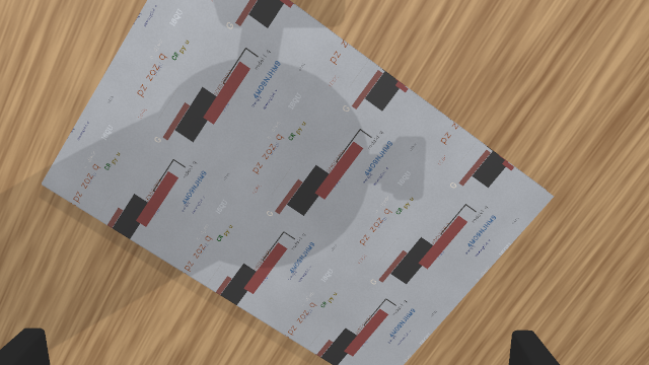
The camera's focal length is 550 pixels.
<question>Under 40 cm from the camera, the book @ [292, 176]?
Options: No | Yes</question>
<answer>Yes</answer>
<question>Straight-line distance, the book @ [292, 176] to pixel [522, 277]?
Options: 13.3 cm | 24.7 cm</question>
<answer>13.3 cm</answer>
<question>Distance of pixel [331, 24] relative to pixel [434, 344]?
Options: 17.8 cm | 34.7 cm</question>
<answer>17.8 cm</answer>
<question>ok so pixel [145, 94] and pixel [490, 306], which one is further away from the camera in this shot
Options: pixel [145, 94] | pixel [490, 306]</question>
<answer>pixel [490, 306]</answer>
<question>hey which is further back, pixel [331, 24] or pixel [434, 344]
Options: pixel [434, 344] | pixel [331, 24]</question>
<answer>pixel [434, 344]</answer>
